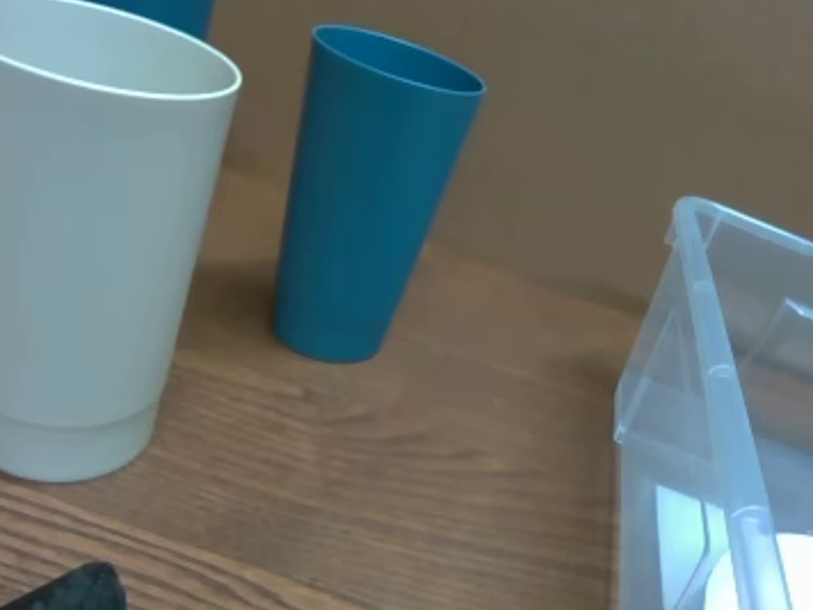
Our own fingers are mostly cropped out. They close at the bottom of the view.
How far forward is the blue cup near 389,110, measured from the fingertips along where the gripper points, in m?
Around 0.281m.
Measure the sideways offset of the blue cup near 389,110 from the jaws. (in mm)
49mm to the left.
